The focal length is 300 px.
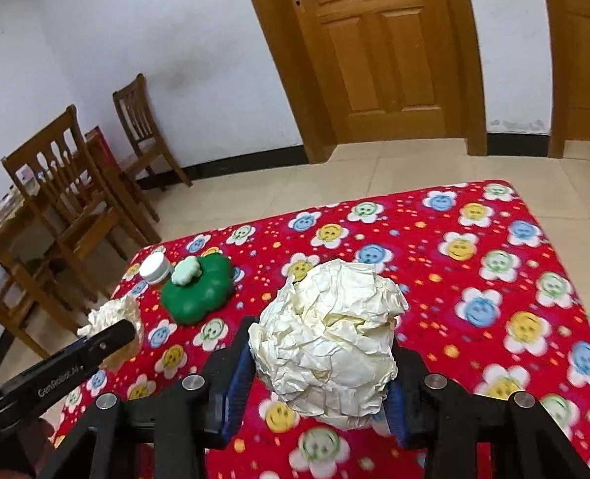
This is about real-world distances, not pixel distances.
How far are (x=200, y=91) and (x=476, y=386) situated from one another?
1.890 m

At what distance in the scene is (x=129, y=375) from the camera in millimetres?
275

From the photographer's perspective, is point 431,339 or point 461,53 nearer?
point 431,339

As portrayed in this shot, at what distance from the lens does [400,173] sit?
1377mm

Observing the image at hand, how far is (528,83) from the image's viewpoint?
921 mm

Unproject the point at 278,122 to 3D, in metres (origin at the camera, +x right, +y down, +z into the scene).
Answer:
(-0.098, -0.655, 1.615)

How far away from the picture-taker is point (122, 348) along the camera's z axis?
19.4 centimetres

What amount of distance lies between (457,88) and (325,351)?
64.11 inches

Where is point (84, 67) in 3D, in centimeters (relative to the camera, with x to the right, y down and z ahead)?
(-171.2, -136.6, 170.2)

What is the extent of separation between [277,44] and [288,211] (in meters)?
0.846

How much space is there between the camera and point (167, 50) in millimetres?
1464

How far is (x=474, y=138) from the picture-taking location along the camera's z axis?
1233mm

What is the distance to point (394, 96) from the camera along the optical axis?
1.448 m

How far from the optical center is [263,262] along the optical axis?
0.337 meters

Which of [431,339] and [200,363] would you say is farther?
[200,363]

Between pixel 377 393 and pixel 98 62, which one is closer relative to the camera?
pixel 377 393

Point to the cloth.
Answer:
(497, 278)

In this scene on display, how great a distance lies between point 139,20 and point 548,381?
7.289 ft
